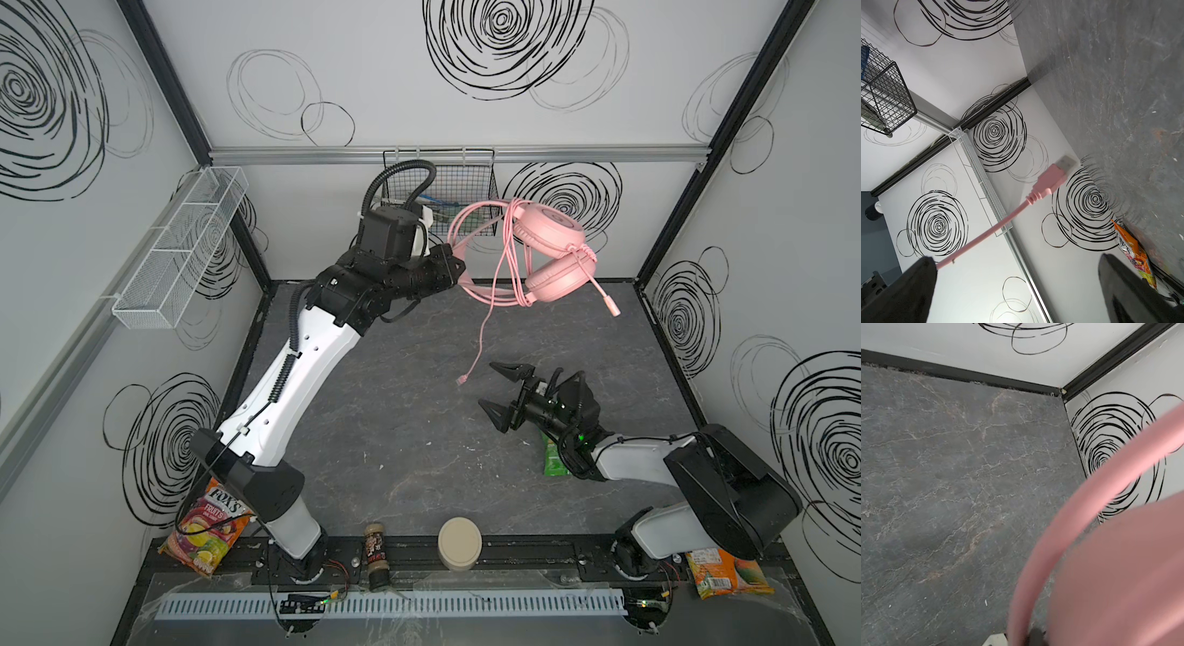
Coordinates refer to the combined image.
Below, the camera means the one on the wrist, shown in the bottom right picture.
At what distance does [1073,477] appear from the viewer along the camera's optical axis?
76.6cm

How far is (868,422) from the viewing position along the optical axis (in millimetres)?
516

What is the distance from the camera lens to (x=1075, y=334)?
2.193 ft

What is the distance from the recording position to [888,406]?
54.3cm

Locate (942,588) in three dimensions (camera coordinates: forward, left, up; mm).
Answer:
(512, 114, -140)

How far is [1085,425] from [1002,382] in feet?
0.84

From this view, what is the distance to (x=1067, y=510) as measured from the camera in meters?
0.07

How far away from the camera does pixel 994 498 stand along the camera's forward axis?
2.022 ft

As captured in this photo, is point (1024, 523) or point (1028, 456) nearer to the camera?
point (1024, 523)

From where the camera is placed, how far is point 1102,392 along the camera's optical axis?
2.661 ft

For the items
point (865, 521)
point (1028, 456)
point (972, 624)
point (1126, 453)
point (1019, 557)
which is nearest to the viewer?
point (1126, 453)

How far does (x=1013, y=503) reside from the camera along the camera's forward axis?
2.094 feet

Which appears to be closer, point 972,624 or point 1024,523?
point 972,624

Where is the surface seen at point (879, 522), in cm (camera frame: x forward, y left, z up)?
(48.6, 19.6, -4.7)

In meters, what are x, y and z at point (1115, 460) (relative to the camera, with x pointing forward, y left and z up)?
(0.068, -0.020, 0.005)

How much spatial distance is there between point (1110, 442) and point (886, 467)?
519mm

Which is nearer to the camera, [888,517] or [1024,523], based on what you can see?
[888,517]

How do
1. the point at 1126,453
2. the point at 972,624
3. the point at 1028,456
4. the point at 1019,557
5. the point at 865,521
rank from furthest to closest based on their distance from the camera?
the point at 1028,456 > the point at 1019,557 > the point at 972,624 > the point at 865,521 > the point at 1126,453

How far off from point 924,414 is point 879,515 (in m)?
0.18

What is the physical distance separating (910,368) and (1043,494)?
34.0 centimetres

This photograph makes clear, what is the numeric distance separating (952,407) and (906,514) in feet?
0.69

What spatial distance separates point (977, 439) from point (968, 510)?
0.435 ft

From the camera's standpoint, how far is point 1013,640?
0.09 m
